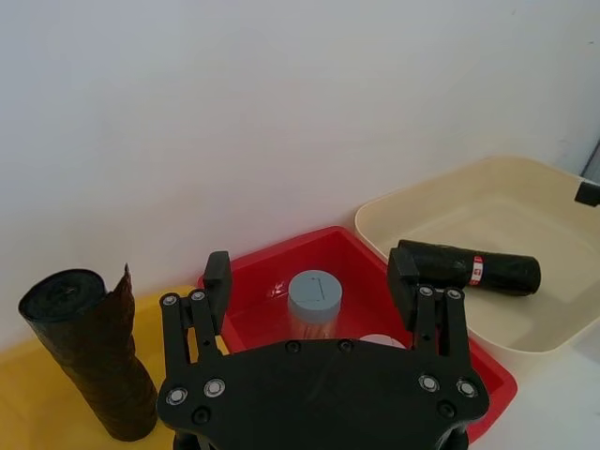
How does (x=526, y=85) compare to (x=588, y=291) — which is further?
(x=526, y=85)

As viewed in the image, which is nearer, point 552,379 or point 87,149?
point 87,149

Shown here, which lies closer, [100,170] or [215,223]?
[100,170]

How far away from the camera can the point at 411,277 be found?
158 mm

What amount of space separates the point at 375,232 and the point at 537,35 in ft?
1.124

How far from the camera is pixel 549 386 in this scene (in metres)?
0.374

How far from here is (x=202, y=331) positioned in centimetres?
13.9

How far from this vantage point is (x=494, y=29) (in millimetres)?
443

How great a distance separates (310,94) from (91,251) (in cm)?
24.5

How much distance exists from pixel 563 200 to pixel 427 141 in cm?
25.2

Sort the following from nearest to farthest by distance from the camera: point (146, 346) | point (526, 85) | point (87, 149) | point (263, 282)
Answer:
point (87, 149) → point (146, 346) → point (263, 282) → point (526, 85)

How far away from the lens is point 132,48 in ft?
0.836

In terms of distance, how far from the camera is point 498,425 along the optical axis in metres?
0.339

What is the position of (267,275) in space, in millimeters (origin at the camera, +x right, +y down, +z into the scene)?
(-36, 56, 423)

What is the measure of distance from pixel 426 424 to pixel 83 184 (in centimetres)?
28.9

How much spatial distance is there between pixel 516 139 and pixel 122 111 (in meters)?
0.598

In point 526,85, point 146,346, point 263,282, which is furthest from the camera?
point 526,85

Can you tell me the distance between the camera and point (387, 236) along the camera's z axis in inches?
20.58

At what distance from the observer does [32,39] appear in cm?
22.4

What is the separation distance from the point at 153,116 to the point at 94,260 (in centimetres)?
13.7

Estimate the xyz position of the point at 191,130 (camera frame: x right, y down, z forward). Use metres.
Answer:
(-0.090, -0.080, 0.309)

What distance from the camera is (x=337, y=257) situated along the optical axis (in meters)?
0.460

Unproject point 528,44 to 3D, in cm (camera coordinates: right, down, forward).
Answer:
(30.9, -24.5, 49.1)
